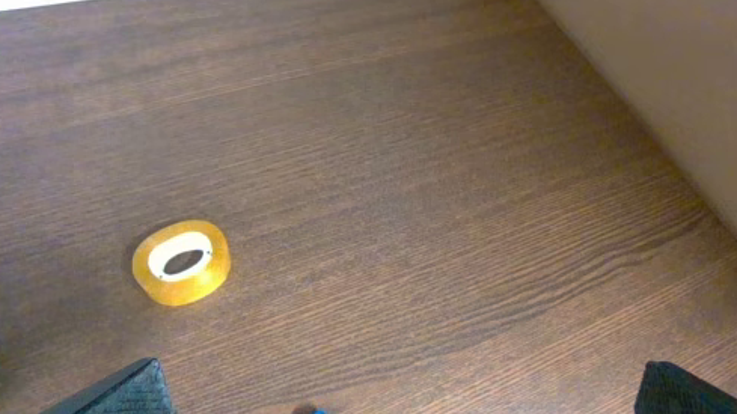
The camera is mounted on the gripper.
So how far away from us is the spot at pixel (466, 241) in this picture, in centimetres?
37.7
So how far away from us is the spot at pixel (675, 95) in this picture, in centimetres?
42.9
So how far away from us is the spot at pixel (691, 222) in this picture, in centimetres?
41.0
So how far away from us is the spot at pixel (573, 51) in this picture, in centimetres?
51.2
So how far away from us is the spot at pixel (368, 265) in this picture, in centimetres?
35.9
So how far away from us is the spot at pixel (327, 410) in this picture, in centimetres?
30.5
